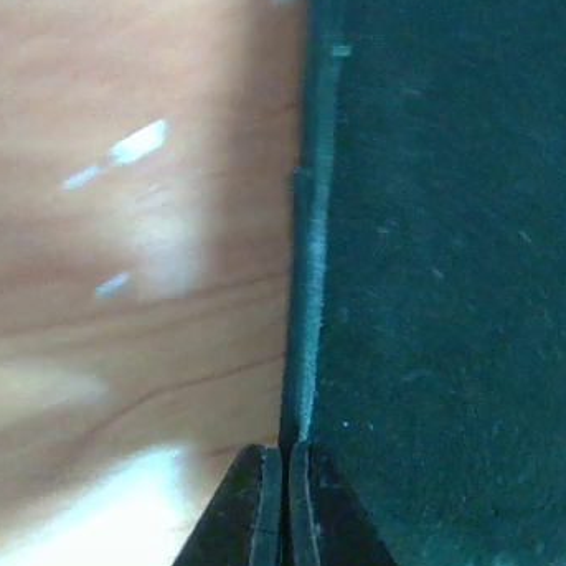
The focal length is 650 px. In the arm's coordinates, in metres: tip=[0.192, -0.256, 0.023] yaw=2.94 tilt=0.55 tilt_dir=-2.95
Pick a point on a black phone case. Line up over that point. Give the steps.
Black phone case: at (547, 370)
Going straight down, the gripper lands at: (234, 433)
Gap right in the picture ≈ 0.057 m
Gap up in the picture ≈ 0.005 m
Picture right, in the arm's axes = (cos(yaw), sin(yaw)) = (cos(2.94), sin(2.94)) = (-0.980, 0.200)
Picture up, in the arm's axes = (-sin(yaw), cos(yaw)) = (-0.200, -0.980)
Move = gap right × picture right + gap up × picture up = 0.057 × (-0.980, 0.200) + 0.005 × (-0.200, -0.980) = (-0.057, 0.007) m
Target = tip + move = (0.192, -0.256) + (-0.057, 0.007) = (0.135, -0.249) m
Length of the move = √((-0.057)² + 0.007²) = 0.057 m
Lined up to begin with (within 0.02 m)? 0.057 ≥ 0.02, so no
